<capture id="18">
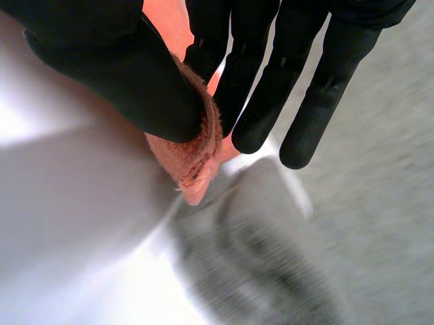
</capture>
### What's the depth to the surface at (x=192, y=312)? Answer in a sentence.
The distance between the camera and the surface at (x=192, y=312) comes out to 20.0 centimeters.

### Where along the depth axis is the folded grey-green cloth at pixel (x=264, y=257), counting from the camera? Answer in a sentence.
The depth of the folded grey-green cloth at pixel (x=264, y=257) is 19.7 centimeters.

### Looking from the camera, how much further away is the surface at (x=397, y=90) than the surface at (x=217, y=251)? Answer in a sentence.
From the viewpoint, the surface at (x=397, y=90) is farther than the surface at (x=217, y=251) by approximately 28.4 centimeters.

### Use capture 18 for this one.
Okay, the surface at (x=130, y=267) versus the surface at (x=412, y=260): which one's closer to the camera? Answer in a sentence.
Measured from the camera, the closer of the surface at (x=130, y=267) and the surface at (x=412, y=260) is the surface at (x=130, y=267).

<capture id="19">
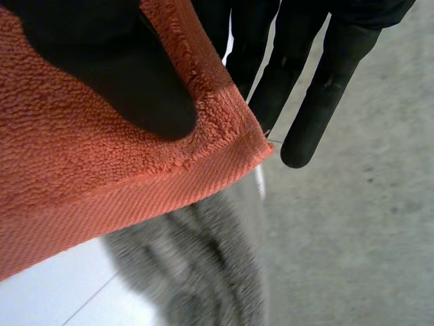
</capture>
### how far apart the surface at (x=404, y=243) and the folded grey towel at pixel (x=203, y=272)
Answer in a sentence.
The estimated distance from the folded grey towel at pixel (x=203, y=272) to the surface at (x=404, y=243) is 53.6 centimeters.

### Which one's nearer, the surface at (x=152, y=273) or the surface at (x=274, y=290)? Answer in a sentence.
Looking at the surface at (x=152, y=273) and the surface at (x=274, y=290), the camera sits closer to the surface at (x=152, y=273).

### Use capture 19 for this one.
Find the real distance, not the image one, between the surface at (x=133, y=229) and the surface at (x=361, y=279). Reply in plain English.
Straight-line distance, the surface at (x=133, y=229) to the surface at (x=361, y=279): 60.0 centimeters.

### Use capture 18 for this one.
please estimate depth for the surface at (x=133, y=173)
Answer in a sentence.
In camera coordinates, the surface at (x=133, y=173) has a depth of 21.6 centimeters.

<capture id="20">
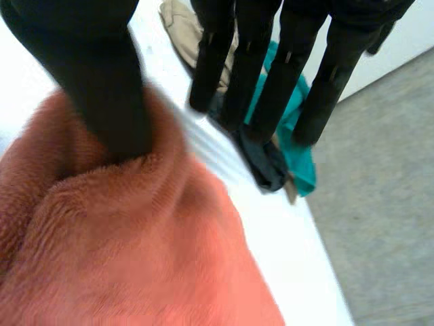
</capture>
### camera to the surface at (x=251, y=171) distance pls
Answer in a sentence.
Relative to the camera, the surface at (x=251, y=171) sits at a depth of 47.0 centimeters.

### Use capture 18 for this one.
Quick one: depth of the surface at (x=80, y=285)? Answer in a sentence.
The camera is separated from the surface at (x=80, y=285) by 14.8 centimeters.

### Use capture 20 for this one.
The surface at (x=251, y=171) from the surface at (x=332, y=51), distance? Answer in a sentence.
The Euclidean distance from the surface at (x=251, y=171) to the surface at (x=332, y=51) measures 36.9 centimeters.

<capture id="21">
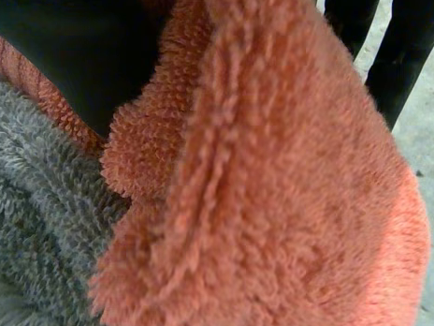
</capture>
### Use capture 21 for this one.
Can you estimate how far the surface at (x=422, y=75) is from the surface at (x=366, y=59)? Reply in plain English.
Straight-line distance, the surface at (x=366, y=59) to the surface at (x=422, y=75): 7.5 centimeters.

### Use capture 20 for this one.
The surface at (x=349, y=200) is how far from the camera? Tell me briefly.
The surface at (x=349, y=200) sits 67.8 centimeters from the camera.

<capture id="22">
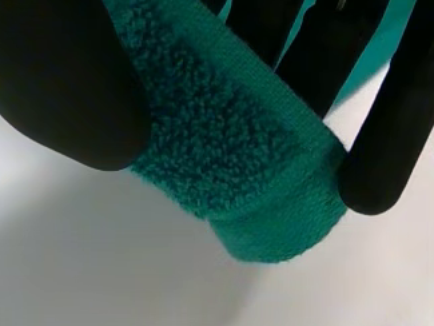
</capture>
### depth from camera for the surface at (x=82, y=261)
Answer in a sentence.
The z-distance from the camera to the surface at (x=82, y=261) is 20.3 centimeters.

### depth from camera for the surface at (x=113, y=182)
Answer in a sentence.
The camera is separated from the surface at (x=113, y=182) by 22.3 centimeters.

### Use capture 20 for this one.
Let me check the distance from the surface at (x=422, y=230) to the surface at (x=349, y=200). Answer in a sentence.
The distance of the surface at (x=422, y=230) from the surface at (x=349, y=200) is about 16.2 centimeters.

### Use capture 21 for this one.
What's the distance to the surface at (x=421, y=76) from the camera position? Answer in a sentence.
From where the picture was taken, the surface at (x=421, y=76) is about 46.7 centimeters away.

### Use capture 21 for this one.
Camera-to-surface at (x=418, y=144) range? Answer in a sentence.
The z-distance from the camera to the surface at (x=418, y=144) is 46.0 centimeters.

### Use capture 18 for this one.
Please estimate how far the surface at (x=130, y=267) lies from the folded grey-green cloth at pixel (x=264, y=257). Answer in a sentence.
The actual distance between the surface at (x=130, y=267) and the folded grey-green cloth at pixel (x=264, y=257) is close to 9.4 centimeters.

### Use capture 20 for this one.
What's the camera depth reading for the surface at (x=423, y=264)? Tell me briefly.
The surface at (x=423, y=264) is at a depth of 52.5 centimeters.

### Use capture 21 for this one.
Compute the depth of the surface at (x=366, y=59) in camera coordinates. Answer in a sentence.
The estimated depth of the surface at (x=366, y=59) from the camera is 48.9 centimeters.

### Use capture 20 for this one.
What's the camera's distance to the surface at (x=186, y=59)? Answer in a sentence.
The range from the camera to the surface at (x=186, y=59) is 44.8 centimeters.

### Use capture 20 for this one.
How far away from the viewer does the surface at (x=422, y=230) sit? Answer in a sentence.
The range from the camera to the surface at (x=422, y=230) is 55.0 centimeters.

